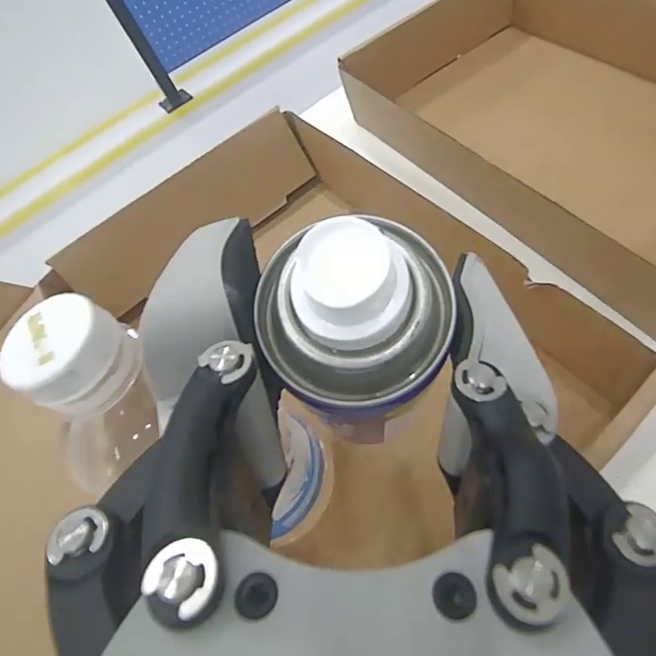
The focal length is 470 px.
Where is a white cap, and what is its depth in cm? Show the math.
Location: (349, 279)
Endpoints: (351, 215), (351, 349)
Apparent size = 349 - 215 = 134 px
Real size ≈ 2.9 cm
Distance from the camera = focal length · real size / apparent size = 470 · 2.9 / 134 = 10.2 cm
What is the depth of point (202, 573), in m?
0.060
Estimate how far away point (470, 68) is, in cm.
45.9
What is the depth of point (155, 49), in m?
2.062
